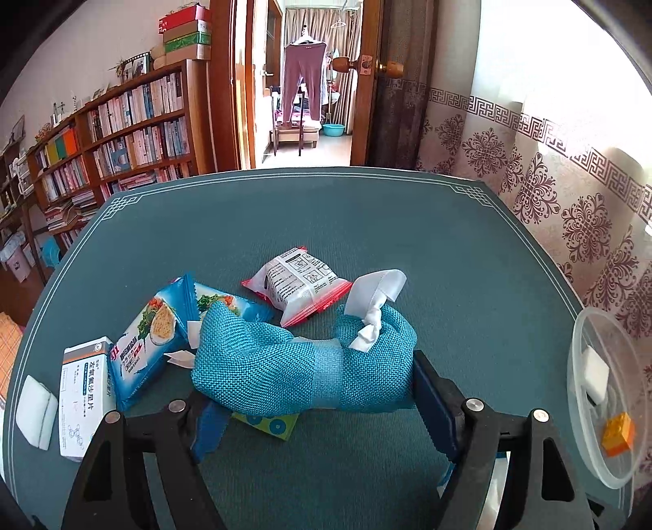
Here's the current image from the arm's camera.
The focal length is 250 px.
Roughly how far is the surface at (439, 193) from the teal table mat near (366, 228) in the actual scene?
18.7 centimetres
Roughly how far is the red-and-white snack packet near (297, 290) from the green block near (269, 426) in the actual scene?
9.7 centimetres
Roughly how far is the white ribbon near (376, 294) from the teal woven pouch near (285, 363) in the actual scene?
5.1 centimetres
